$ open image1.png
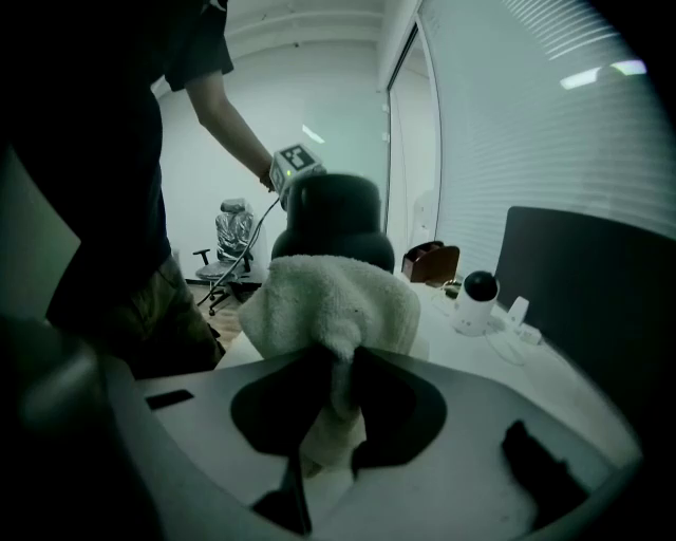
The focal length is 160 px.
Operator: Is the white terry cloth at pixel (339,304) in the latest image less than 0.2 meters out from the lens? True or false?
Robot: True.
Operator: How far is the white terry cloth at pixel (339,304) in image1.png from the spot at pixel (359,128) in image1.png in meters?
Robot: 2.046
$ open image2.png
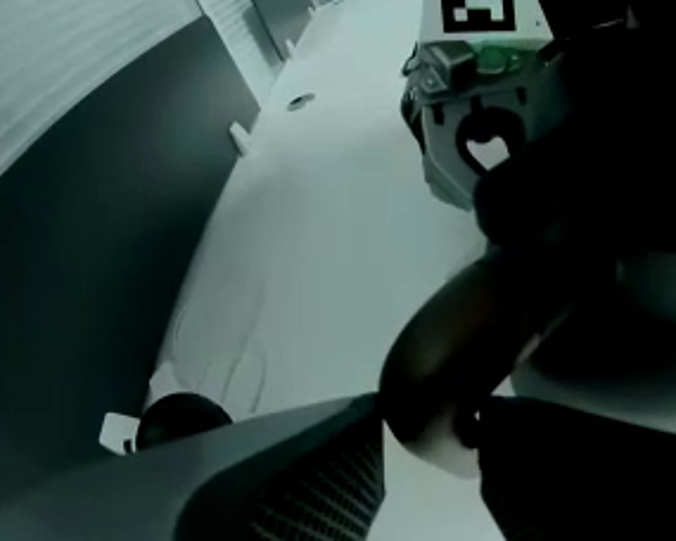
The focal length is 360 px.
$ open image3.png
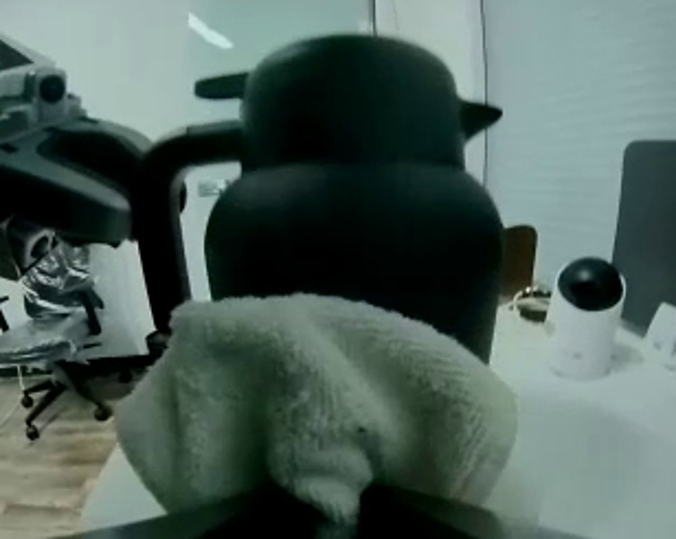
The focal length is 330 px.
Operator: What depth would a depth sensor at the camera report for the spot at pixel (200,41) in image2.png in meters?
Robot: 0.610
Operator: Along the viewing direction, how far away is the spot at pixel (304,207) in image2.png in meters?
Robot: 0.495
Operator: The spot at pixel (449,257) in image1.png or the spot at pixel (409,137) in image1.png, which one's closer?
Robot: spot at pixel (449,257) in image1.png
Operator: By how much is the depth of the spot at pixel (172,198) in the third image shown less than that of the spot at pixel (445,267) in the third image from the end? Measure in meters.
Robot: 0.295
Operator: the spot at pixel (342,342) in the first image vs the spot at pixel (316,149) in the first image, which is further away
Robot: spot at pixel (316,149) in the first image
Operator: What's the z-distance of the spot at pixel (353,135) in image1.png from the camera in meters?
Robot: 1.431
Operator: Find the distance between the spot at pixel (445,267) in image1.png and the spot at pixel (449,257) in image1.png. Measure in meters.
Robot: 0.036
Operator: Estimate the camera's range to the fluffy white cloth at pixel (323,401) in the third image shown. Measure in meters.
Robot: 0.091
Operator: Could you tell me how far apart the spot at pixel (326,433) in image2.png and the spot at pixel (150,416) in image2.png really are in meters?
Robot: 0.200
